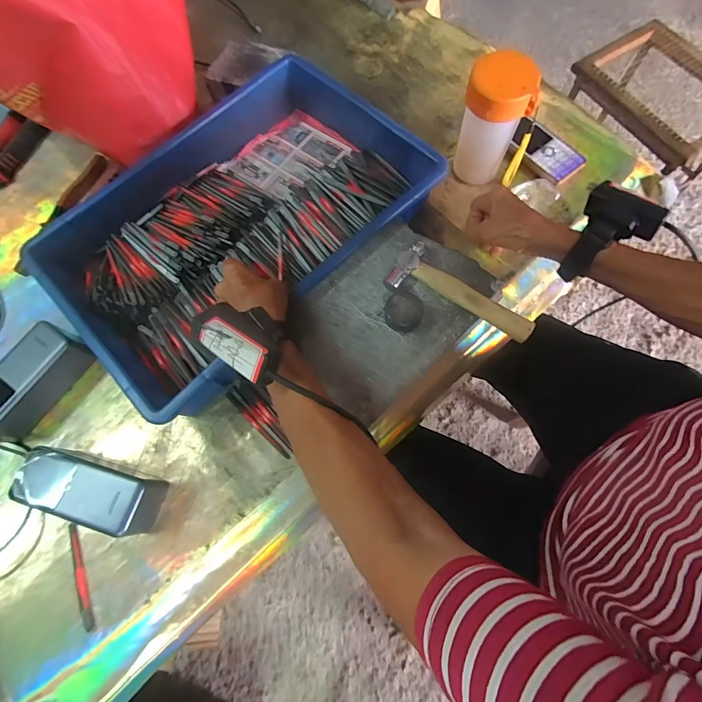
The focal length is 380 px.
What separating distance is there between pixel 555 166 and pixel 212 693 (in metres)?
1.124

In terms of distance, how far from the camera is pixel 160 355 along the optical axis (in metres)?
0.426

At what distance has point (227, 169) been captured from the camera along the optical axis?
532 mm

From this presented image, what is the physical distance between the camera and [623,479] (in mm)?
300

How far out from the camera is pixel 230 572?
1.277 feet

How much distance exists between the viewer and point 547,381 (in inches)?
18.60

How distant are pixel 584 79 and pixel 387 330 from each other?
3.013 ft

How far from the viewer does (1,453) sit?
41.8 cm

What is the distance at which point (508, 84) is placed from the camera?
1.267 feet

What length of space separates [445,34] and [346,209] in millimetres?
373

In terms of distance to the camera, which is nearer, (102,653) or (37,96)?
(102,653)

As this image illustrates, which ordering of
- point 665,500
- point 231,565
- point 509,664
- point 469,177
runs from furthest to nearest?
point 469,177 → point 231,565 → point 665,500 → point 509,664

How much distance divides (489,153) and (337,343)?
313 mm

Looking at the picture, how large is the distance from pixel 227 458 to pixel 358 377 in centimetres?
17.2

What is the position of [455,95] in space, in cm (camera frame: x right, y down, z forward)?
(15.5, -37.8, 56.3)

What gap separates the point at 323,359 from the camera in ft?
1.256

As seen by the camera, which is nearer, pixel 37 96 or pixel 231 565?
pixel 231 565

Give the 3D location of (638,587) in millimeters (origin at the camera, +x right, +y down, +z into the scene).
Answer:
(162, 133, 214)

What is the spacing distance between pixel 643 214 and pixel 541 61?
1346mm

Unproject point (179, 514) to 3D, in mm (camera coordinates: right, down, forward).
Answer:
(-179, 171, 398)

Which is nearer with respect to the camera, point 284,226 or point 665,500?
point 665,500

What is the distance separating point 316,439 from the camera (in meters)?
0.265

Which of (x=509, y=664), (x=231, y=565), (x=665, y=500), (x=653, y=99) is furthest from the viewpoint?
(x=653, y=99)
